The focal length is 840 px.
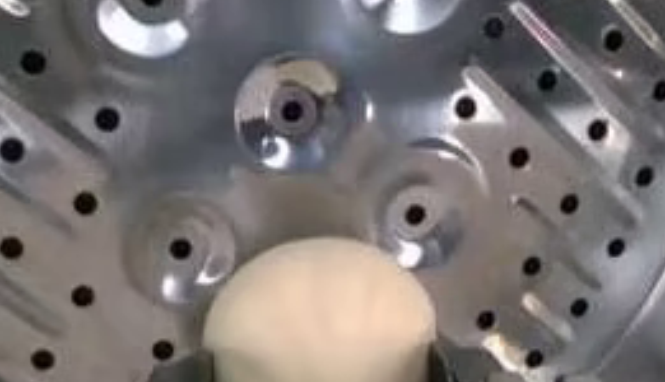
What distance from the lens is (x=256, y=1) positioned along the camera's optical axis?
0.230 m

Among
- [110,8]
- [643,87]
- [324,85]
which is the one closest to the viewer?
[110,8]

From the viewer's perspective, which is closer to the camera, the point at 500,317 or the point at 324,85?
the point at 324,85

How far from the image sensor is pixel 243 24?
23.1cm

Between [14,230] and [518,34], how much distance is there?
158mm

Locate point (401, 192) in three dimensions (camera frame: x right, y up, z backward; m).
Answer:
(0.020, 0.000, -0.258)

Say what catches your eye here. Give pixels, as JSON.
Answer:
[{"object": "bun", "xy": [322, 350]}]

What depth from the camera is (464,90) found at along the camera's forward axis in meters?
0.254

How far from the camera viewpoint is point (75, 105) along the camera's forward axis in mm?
226

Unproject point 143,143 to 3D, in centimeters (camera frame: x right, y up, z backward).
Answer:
(-5.3, 1.3, -23.4)

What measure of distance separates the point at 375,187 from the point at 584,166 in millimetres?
70

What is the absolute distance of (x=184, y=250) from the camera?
0.812ft

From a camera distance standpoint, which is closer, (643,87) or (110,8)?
(110,8)

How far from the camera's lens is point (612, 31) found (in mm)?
266

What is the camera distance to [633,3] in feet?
0.854

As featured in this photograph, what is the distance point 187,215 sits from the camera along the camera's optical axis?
0.243 m

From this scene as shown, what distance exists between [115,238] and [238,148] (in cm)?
4.4
